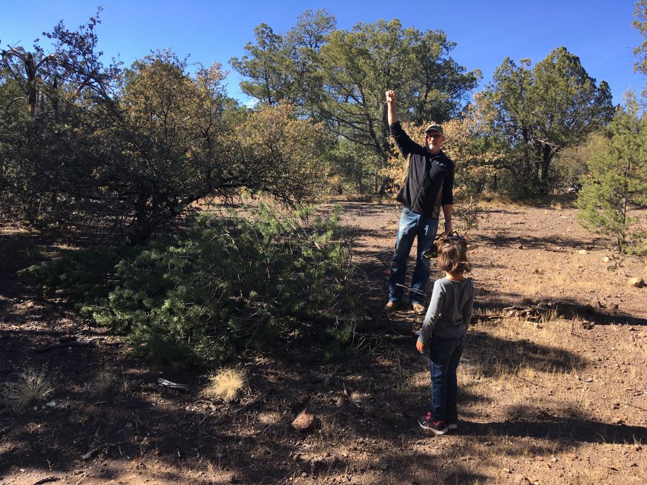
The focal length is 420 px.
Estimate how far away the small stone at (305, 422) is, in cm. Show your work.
Endpoints: (298, 413), (317, 429)
Physical size ≈ 17.4 cm
Size in pixels = √((317 - 298)² + (429 - 413)²) = 25 px
Distance = focal length × physical size / size in pixels = 420 × 17.4 / 25 = 292.3 cm
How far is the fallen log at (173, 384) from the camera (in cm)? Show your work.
Endpoints: (157, 380), (189, 390)
Physical size ≈ 28.1 cm
Size in pixels = √((189 - 157)² + (390 - 380)²) = 34 px
Distance = focal length × physical size / size in pixels = 420 × 28.1 / 34 = 347.1 cm
